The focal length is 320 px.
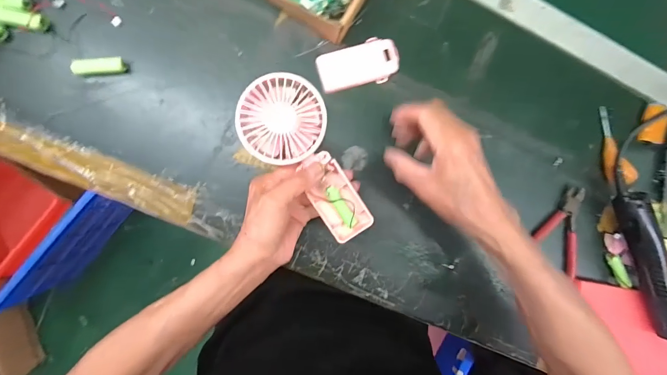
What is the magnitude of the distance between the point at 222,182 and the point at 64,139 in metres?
0.177

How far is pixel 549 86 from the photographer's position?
41.1 cm

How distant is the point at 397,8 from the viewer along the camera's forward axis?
1.283 ft

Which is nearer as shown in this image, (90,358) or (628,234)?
(90,358)

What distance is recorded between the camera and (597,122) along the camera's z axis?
426 millimetres

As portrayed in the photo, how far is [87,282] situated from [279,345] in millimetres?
846

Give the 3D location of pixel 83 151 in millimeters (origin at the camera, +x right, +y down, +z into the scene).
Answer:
(-283, -41, 359)

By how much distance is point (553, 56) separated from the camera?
40.2 centimetres

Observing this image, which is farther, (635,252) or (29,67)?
(635,252)

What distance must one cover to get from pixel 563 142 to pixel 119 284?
117.7 cm

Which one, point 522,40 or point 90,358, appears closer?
point 90,358

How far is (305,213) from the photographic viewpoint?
0.362m

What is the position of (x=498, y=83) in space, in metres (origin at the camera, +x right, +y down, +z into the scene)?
(0.213, -0.133, 0.407)

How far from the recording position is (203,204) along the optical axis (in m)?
0.380

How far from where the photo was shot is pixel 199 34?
1.200 feet

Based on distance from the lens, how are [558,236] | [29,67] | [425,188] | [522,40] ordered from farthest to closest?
[558,236] → [522,40] → [29,67] → [425,188]

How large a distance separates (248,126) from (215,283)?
0.158 meters

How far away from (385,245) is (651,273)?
1.121 ft

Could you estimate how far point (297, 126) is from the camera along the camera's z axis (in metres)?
0.318

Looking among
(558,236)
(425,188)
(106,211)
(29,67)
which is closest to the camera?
(425,188)

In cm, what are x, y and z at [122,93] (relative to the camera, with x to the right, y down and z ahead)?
(-23.6, -10.6, 35.5)

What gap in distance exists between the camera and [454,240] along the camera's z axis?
1.371ft

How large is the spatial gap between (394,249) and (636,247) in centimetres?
31.1
